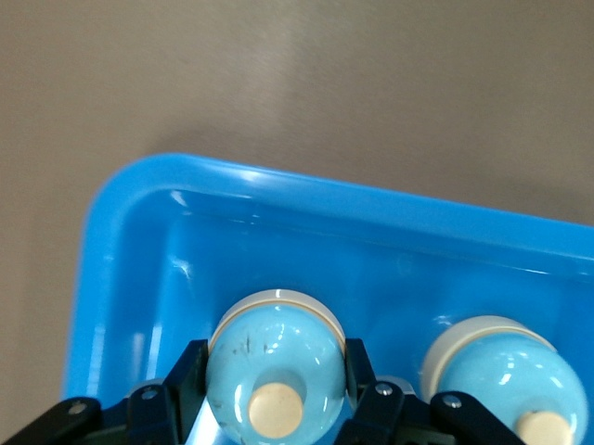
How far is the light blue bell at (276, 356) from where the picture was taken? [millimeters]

128

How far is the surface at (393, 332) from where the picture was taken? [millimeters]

175

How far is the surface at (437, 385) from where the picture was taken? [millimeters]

161

